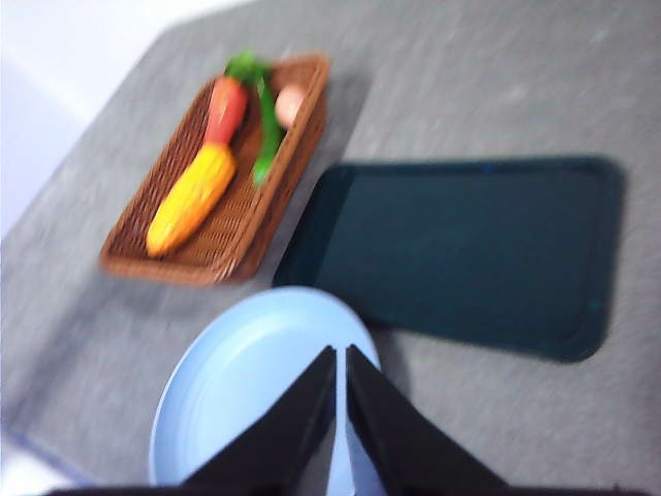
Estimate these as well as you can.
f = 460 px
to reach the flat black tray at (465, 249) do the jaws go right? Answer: yes
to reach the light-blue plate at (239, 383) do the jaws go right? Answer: no
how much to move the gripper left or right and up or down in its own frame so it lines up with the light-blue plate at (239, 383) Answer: left 8.4 cm; down 17.8 cm
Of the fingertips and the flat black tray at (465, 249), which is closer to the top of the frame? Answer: the flat black tray at (465, 249)
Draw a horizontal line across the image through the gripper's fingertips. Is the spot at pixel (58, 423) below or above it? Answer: below
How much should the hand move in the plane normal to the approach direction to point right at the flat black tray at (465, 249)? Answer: right 9.6 cm; down 5.8 cm
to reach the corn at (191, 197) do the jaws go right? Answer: no
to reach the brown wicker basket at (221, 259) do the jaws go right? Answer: no
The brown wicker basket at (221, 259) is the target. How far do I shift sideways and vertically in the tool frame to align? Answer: left 9.9 cm; down 8.0 cm
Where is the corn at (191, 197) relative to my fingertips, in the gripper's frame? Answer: left 15.4 cm; down 5.7 cm; forward 37.0 cm
